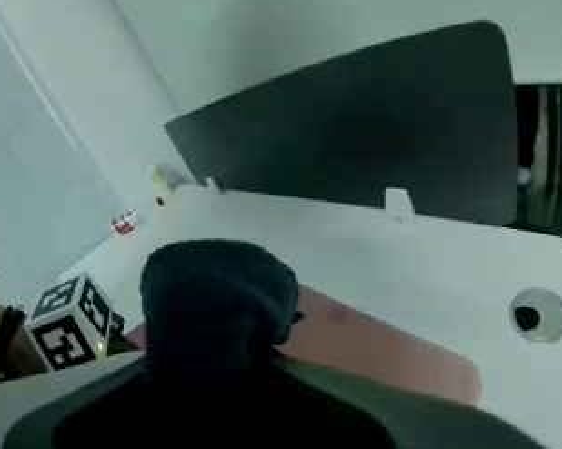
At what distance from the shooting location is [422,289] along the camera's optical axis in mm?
323

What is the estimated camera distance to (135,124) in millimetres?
896

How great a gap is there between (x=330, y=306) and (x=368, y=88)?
272 mm

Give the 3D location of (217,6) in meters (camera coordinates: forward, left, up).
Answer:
(0.556, 0.127, 0.539)

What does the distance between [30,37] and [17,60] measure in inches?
3.93

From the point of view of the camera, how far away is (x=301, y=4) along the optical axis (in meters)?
0.462

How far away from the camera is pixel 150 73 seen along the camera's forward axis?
0.891 meters

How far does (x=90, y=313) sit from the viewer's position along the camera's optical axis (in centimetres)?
21.5

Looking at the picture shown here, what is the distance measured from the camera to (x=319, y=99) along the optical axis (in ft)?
1.240

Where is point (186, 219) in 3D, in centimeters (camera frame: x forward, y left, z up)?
(73.3, 26.2, 1.5)

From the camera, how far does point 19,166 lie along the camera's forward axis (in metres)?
0.657

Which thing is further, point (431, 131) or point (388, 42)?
point (431, 131)

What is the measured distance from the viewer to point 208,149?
2.235 feet

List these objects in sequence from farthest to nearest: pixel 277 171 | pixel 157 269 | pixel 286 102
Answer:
pixel 277 171 > pixel 286 102 > pixel 157 269

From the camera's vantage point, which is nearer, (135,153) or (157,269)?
(157,269)

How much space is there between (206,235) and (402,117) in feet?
1.509

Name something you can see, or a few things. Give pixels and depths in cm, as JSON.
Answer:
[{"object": "cloth", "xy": [217, 293], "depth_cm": 8.9}, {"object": "dark panel", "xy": [357, 131], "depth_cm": 37.8}]

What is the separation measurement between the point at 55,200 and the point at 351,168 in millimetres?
962
